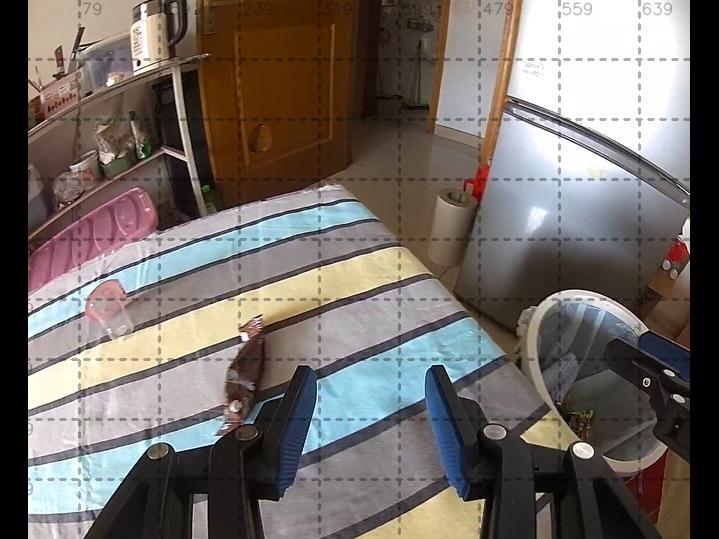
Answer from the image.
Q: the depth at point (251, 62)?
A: 0.92 metres.
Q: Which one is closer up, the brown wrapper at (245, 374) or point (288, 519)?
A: Point (288, 519).
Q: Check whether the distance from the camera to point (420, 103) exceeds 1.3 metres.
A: Yep.
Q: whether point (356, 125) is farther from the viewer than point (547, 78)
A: Yep.
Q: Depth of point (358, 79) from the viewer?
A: 2.43 metres.
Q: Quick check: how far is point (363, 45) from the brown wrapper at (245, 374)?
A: 2.95 metres.
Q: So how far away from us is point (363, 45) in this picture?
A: 2.25 metres.
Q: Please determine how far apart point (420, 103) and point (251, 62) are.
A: 2.84 metres.
